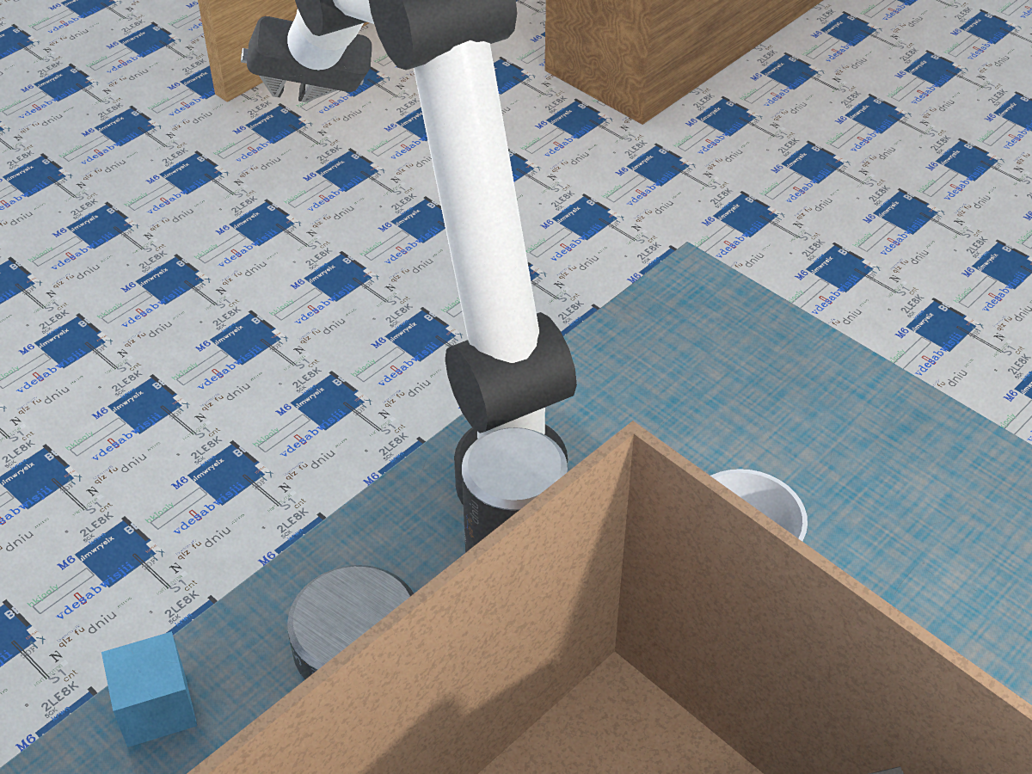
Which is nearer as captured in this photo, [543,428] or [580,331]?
[543,428]

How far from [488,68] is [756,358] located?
1.276 feet

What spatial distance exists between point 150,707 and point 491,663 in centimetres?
22.3

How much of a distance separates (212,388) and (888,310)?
946 mm

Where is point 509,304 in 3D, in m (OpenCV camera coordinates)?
(-0.004, -0.051, 0.917)

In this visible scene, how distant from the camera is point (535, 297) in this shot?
208.6cm

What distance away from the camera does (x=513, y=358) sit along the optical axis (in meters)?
0.934

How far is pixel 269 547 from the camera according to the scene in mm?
1788

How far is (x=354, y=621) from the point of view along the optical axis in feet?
3.061

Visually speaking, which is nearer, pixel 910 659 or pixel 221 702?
pixel 910 659

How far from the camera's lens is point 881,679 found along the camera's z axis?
74.8cm

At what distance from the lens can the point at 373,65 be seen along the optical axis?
246.8 centimetres

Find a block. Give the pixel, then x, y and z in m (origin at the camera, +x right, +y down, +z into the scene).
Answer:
(148, 689), at (-0.224, 0.184, 0.889)

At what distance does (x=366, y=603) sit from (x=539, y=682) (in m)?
0.129

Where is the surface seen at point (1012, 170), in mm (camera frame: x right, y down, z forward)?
(773, -337, 2277)

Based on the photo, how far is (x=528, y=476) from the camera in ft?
2.957

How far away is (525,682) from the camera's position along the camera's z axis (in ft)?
2.861

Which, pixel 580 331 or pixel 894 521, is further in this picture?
pixel 580 331
